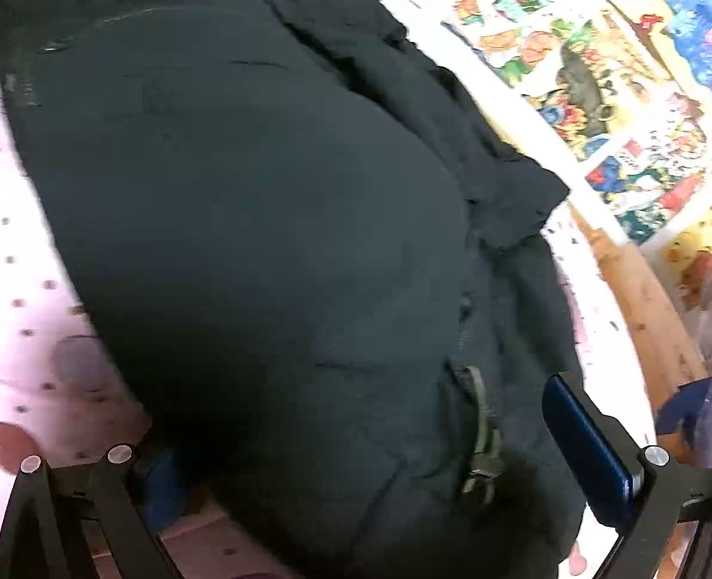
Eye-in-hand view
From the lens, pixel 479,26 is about 70.5 cm away.
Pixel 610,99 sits 65.0 cm from the camera.
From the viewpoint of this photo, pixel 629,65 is 58.2 cm away.
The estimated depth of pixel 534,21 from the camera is 63.9 cm.
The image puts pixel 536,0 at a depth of 60.8 cm.
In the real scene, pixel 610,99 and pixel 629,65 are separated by 11.1 cm, point to point.
